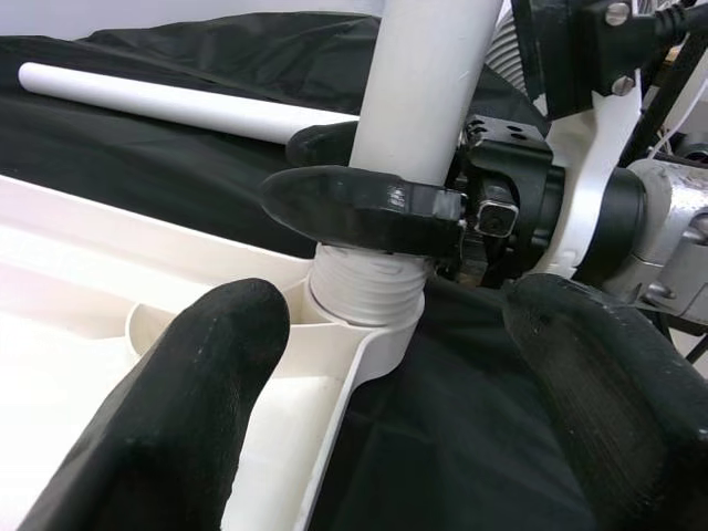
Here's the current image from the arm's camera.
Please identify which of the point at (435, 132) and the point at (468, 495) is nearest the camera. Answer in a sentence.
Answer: Looking at the point at (435, 132) and the point at (468, 495), the camera sits closer to the point at (435, 132).
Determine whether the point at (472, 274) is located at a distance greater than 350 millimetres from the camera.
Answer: nope
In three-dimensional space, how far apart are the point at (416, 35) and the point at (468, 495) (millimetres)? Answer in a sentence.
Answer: As the crow flies, the point at (416, 35) to the point at (468, 495) is 177 millimetres.
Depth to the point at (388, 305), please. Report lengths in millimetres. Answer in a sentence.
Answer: In camera coordinates, the point at (388, 305) has a depth of 183 millimetres.
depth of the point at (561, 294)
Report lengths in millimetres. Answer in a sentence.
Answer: In this image, the depth of the point at (561, 294) is roughly 83 millimetres.
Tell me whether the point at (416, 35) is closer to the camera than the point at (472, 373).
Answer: yep
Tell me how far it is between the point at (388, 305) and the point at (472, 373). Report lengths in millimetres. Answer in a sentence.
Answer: The real-world distance between the point at (388, 305) and the point at (472, 373) is approximately 83 millimetres.
